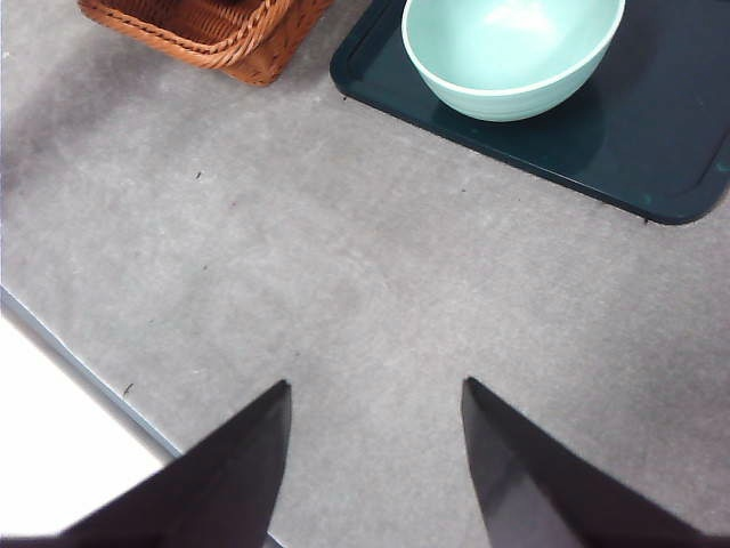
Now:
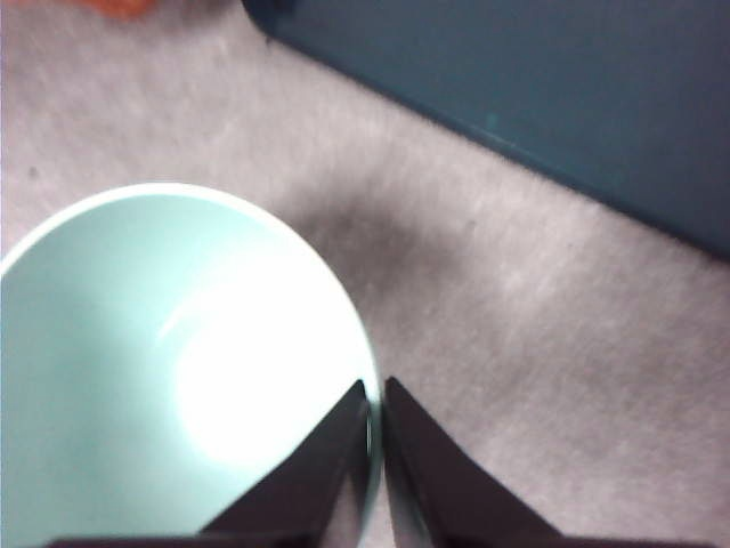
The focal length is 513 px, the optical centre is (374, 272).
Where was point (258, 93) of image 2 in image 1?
[338, 125]
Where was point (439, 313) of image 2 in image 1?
[442, 240]
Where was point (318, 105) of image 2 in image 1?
[374, 131]
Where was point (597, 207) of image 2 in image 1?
[535, 178]
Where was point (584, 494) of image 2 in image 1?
[525, 334]
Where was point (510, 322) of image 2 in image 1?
[484, 243]
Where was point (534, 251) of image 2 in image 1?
[499, 204]
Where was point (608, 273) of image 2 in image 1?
[541, 213]
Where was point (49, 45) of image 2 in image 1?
[212, 103]
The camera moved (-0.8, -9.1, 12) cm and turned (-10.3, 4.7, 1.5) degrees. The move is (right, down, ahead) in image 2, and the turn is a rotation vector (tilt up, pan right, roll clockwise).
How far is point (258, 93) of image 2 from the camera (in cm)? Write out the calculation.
In image 1: (338, 125)
Lens distortion: small
Corrected for the turn = (338, 125) rotated by (10.3, -4.7, -1.5) degrees = (286, 18)
Parallax in y = 18 − 93 = -75 px
Pixels from centre = 18 − 272 = -254 px
Depth = (focal length × move down − pixels from centre × move ahead) / parallax = (513 × (-9.1) − (-254) × 12) / (-75) = (-4668.3 − (-3048)) / (-75) = -1620.3 / (-75) = 21.6 cm
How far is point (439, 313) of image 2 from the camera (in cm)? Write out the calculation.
In image 1: (442, 240)
Lens distortion: small
Corrected for the turn = (442, 240) rotated by (10.3, -4.7, -1.5) degrees = (399, 145)
Parallax in y = 145 − 313 = -168 px
Pixels from centre = 145 − 272 = -127 px
Depth = (focal length × move down − pixels from centre × move ahead) / parallax = (513 × (-9.1) − (-127) × 12) / (-168) = (-4668.3 − (-1524)) / (-168) = -3144.3 / (-168) = 18.7 cm
